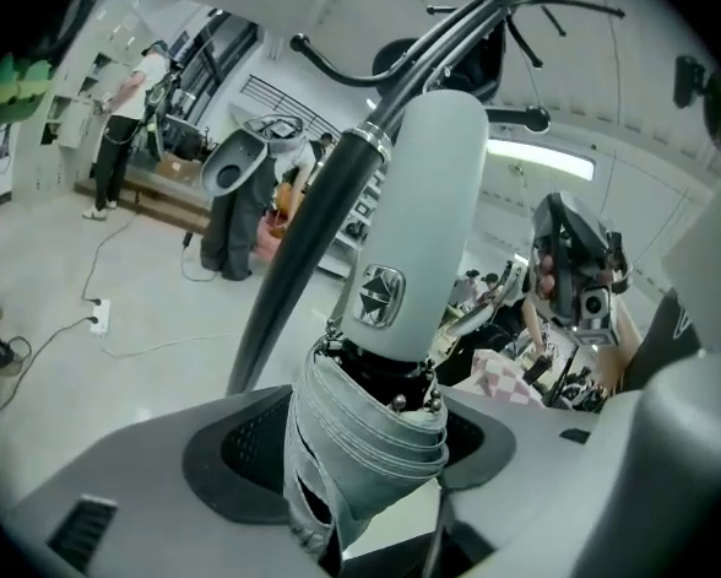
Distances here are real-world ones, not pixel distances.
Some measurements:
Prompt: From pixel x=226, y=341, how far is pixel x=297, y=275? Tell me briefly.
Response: Straight line: 1.015 meters.

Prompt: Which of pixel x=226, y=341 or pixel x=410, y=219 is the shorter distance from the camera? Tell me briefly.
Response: pixel x=410, y=219

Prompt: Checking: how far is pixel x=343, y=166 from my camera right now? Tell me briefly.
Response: The camera is 0.157 meters from pixel x=343, y=166.

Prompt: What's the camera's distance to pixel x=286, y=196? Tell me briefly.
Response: Around 1.404 meters.

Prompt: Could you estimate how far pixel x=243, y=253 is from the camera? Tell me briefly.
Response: About 1.239 meters from the camera.

